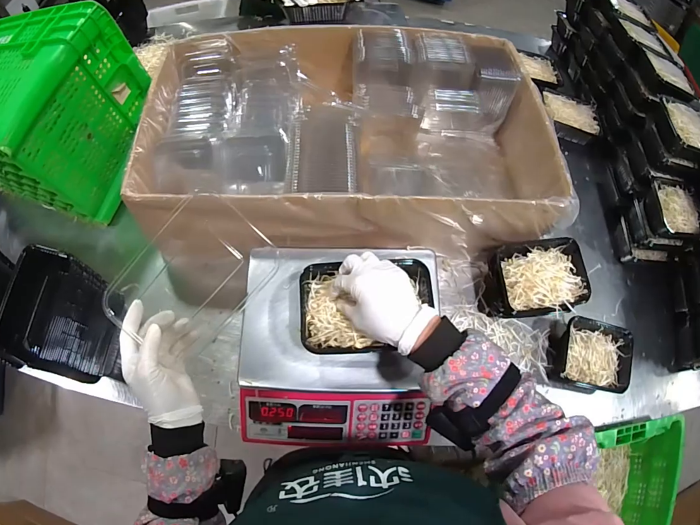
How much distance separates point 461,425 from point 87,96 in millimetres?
780

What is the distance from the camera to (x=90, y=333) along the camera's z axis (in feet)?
1.647

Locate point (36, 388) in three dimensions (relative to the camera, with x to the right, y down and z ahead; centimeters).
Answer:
(-123.8, 54.9, 114.1)

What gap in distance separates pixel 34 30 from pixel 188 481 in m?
0.789

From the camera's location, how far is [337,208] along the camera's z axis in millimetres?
550

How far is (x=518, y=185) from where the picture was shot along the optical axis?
2.389 ft

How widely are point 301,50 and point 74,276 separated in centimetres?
63.7

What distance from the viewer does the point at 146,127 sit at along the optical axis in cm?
59.5

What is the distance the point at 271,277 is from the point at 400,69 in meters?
0.470

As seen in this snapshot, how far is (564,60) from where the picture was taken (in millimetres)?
944

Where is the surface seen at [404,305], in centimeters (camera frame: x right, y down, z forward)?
(6.1, 4.7, 42.7)

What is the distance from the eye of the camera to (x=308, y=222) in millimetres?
573

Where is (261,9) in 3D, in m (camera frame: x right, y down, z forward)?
(-0.235, -0.782, 0.990)

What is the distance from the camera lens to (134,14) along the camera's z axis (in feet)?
2.947

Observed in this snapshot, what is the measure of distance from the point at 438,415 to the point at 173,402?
29.9cm

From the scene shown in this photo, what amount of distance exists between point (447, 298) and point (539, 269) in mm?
178

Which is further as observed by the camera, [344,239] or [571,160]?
[571,160]

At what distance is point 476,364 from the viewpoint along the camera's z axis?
1.242 feet

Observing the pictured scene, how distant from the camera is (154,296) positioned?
0.653 meters
